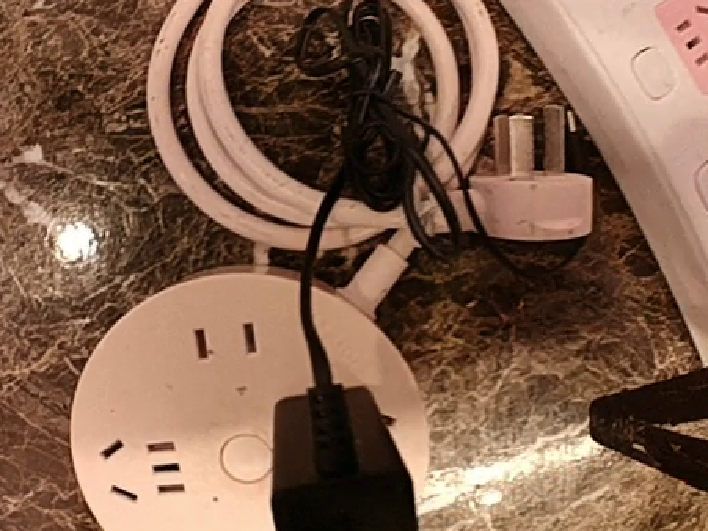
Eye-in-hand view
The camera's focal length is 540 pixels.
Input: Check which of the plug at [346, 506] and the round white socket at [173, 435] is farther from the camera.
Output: the round white socket
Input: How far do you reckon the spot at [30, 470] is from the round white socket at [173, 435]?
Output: 7.4 cm
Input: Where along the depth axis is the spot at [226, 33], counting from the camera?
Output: 15.6 cm
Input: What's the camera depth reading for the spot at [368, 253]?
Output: 16.5 cm
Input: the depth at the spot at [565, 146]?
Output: 14.9 cm
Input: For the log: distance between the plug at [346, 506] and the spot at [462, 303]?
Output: 9.5 cm
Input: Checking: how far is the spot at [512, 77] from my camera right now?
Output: 16.8 cm
